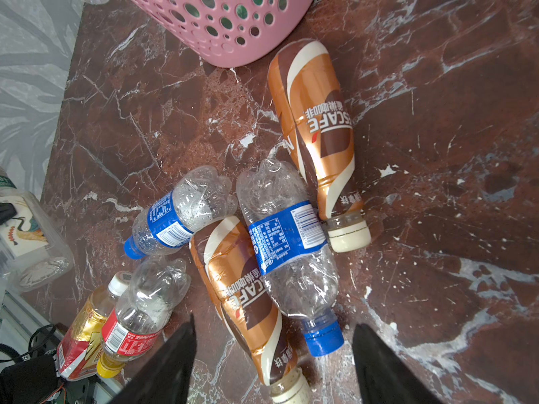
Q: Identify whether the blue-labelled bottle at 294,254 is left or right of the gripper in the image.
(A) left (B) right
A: B
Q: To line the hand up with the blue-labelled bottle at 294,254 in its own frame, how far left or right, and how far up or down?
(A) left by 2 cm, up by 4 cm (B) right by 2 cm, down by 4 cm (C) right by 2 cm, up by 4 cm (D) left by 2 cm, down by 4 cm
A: B
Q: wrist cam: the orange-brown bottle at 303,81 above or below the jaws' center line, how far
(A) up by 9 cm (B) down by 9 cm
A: A
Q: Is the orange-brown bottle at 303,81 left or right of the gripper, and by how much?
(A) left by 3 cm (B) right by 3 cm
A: B
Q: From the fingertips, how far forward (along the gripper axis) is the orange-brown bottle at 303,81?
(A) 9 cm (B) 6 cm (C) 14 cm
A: C
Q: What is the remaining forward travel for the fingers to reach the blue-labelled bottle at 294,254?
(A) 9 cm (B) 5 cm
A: A
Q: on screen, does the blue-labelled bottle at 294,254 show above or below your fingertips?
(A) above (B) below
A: A
